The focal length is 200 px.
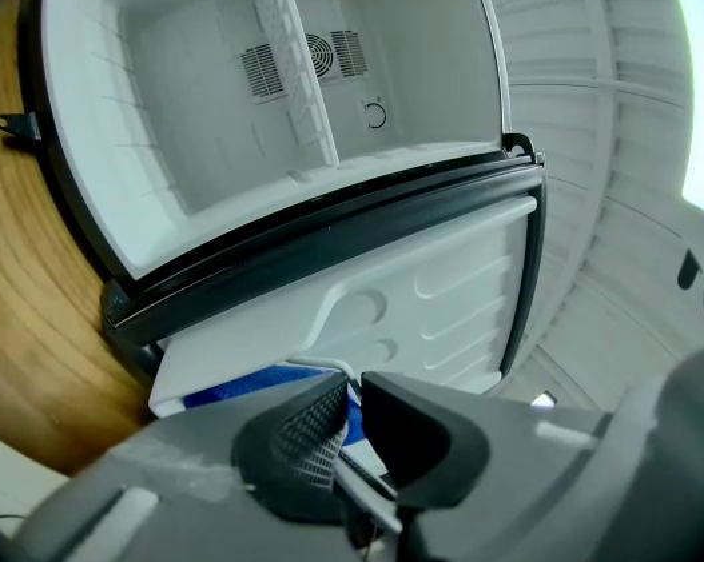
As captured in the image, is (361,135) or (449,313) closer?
(449,313)

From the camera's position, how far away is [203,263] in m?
0.12

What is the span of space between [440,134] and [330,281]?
0.28 metres

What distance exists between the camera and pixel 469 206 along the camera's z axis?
142mm

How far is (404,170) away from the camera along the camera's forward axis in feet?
0.55

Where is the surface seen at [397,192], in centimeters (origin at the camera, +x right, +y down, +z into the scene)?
(3.2, -6.1, 13.1)

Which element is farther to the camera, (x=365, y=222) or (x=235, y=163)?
(x=235, y=163)

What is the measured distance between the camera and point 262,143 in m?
0.27

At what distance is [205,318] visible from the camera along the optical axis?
12.2 centimetres

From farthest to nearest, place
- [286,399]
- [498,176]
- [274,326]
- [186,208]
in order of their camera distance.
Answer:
[186,208]
[498,176]
[274,326]
[286,399]

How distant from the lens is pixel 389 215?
0.430 feet

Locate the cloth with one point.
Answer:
[242, 385]

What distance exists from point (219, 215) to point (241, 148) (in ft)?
0.64

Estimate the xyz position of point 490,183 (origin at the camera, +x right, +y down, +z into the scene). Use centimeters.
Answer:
(11.8, -8.1, 14.0)

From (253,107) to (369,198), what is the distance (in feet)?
0.98

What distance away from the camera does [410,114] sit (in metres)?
0.28

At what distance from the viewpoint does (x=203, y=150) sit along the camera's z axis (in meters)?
0.24

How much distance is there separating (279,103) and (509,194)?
1.142 ft
